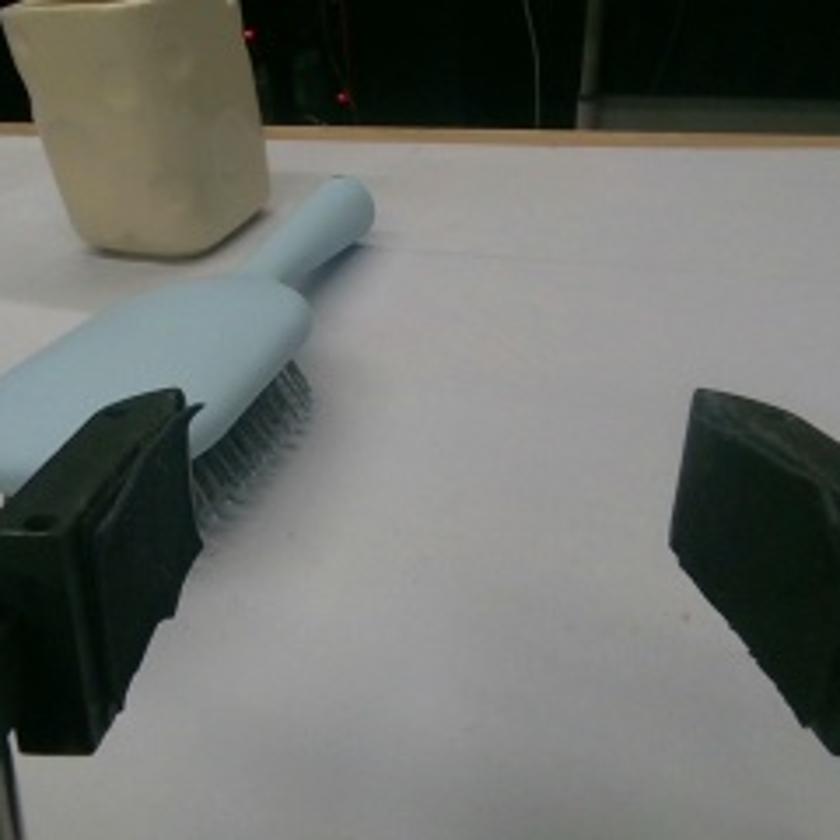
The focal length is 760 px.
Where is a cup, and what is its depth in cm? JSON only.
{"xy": [141, 117], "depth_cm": 30.4}
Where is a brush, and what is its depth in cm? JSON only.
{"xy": [159, 362], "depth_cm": 19.7}
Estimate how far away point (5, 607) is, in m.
0.071
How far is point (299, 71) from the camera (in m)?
1.978
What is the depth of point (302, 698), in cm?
15.8
